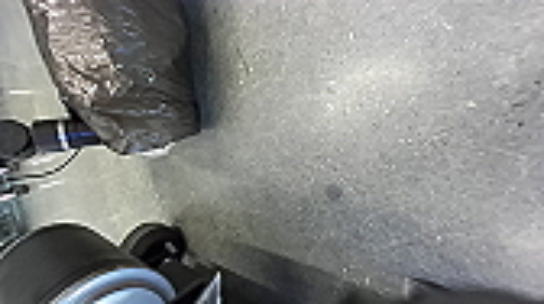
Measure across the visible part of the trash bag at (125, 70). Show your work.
Real span ~ 18.8 cm
Edge pixels: (54, 80), (185, 62)
Span in pixels = sqrt((185 - 54)**2 + (80 - 62)**2) = 132 px
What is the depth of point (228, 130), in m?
0.48
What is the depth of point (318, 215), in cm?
40.2
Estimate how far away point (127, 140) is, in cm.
44.1
